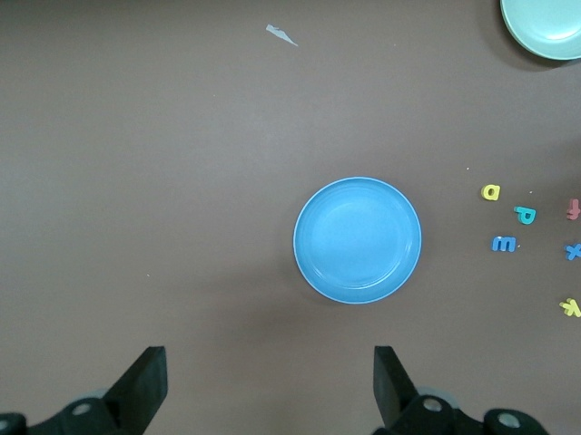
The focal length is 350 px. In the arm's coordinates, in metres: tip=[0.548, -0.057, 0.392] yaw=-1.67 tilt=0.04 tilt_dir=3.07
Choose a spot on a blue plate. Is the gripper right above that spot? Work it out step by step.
Blue plate: pixel (358, 239)
Spot straight below the gripper: (286, 228)
Error right in the picture ≈ 0.112 m
Error up in the picture ≈ -0.019 m
Picture right, in the arm's axes = (cos(yaw), sin(yaw)) = (cos(-1.67), sin(-1.67)) = (-0.099, -0.995)
Picture up, in the arm's axes = (-sin(yaw), cos(yaw)) = (0.995, -0.099)
Move = error right × picture right + error up × picture up = 0.112 × (-0.099, -0.995) + (-0.019) × (0.995, -0.099) = (-0.030, -0.110) m
New position = tip + move = (0.548, -0.057) + (-0.030, -0.110) = (0.518, -0.167) m
Distance to move = √((-0.030)² + (-0.110)²) = 0.114 m
Lined up (within 0.02 m)? 0.114 ≥ 0.02, so no
